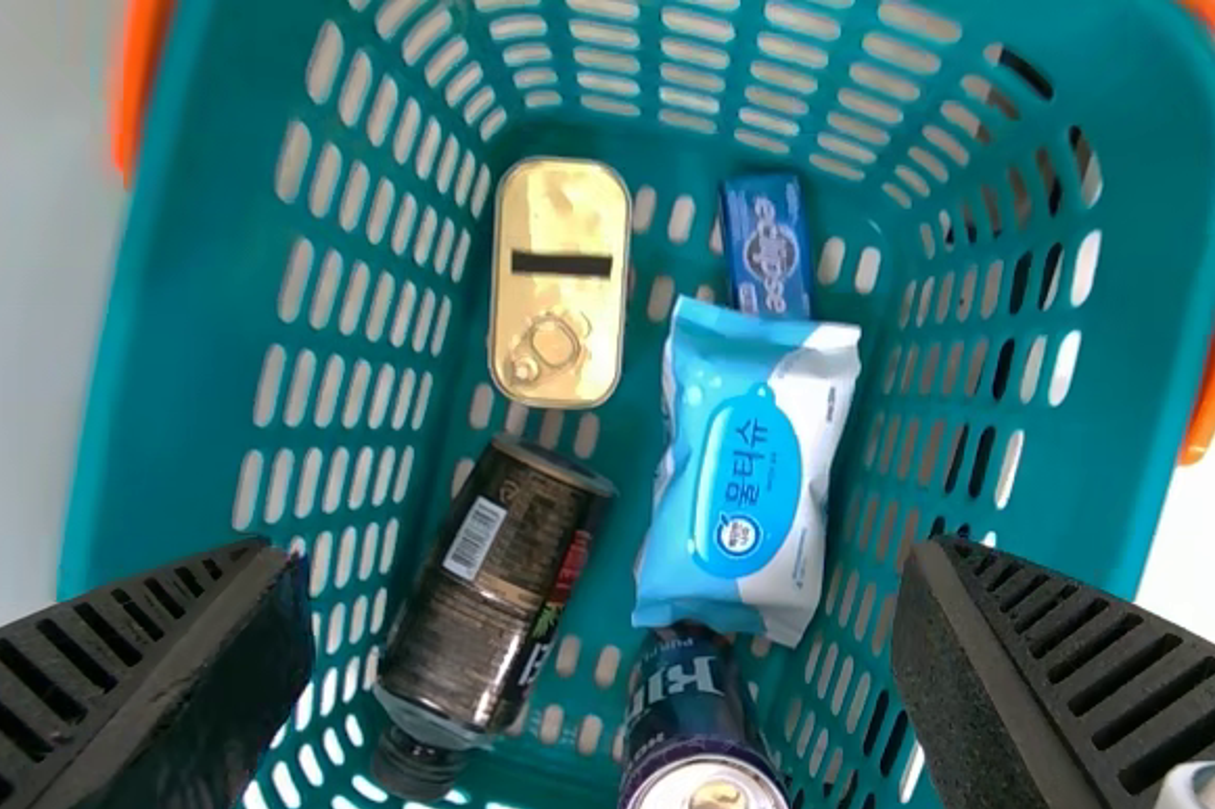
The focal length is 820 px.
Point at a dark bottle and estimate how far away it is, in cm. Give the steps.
Location: (482, 596)
Endpoints: (399, 797), (557, 456)
Size in the image = √((557 − 399)² + (797 − 456)²) = 376 px
Physical size ≈ 16.6 cm
Depth = focal length × physical size ÷ size in the image = 820 × 16.6 ÷ 376 = 36.2 cm
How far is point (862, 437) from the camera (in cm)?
37.2
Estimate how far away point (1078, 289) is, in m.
0.237
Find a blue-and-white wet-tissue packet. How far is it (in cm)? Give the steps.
Location: (747, 481)
Endpoints: (725, 631), (768, 318)
Size in the image = √((768 − 725)² + (631 − 318)²) = 316 px
Physical size ≈ 14.4 cm
Depth = focal length × physical size ÷ size in the image = 820 × 14.4 ÷ 316 = 37.4 cm
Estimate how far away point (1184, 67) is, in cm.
20.0
